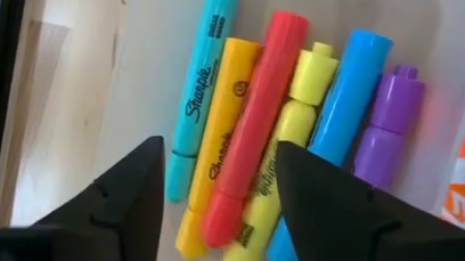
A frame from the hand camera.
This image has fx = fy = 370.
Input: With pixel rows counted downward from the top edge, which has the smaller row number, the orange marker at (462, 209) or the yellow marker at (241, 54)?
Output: the yellow marker
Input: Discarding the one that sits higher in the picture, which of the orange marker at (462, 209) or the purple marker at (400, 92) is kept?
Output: the orange marker
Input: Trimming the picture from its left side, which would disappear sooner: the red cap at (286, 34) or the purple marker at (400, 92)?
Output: the red cap
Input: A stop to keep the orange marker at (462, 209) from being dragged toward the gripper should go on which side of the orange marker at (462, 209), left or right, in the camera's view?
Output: left
